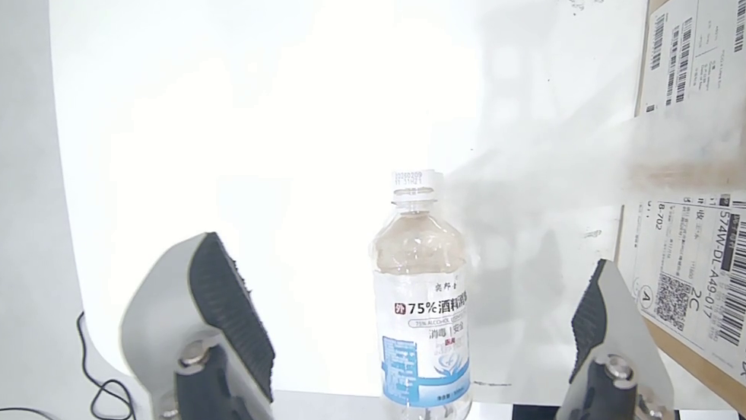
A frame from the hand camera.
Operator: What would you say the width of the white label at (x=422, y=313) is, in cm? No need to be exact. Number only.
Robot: 6
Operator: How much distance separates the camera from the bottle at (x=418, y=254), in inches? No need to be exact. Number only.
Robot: 8
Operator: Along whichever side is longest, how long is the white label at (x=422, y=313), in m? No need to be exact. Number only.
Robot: 0.08
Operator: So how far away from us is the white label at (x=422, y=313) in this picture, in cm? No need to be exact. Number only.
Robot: 22
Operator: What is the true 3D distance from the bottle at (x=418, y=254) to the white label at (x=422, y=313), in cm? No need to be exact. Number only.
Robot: 3
